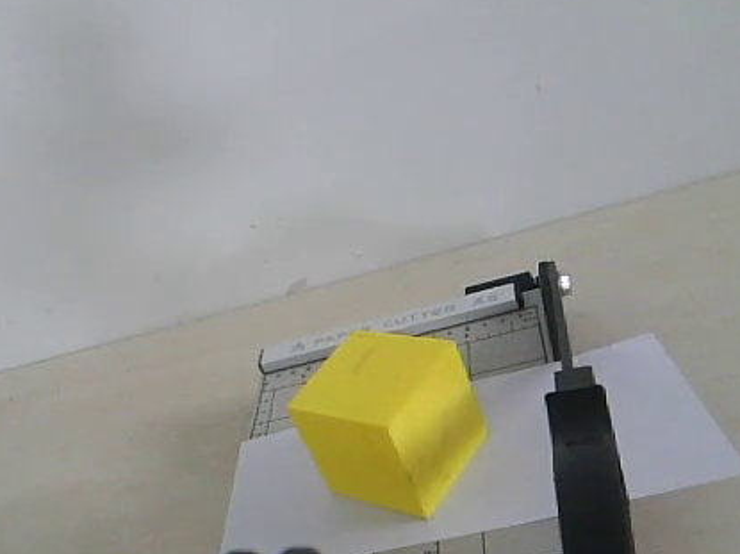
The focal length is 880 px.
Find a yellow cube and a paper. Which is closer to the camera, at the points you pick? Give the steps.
Yellow cube: at (391, 424), depth ≈ 37.6 cm
Paper: at (673, 446), depth ≈ 42.1 cm
Comparison: 37.6 < 42.1
Closer: yellow cube
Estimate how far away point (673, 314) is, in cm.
50.2
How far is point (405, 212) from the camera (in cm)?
64.5
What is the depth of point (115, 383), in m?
0.722
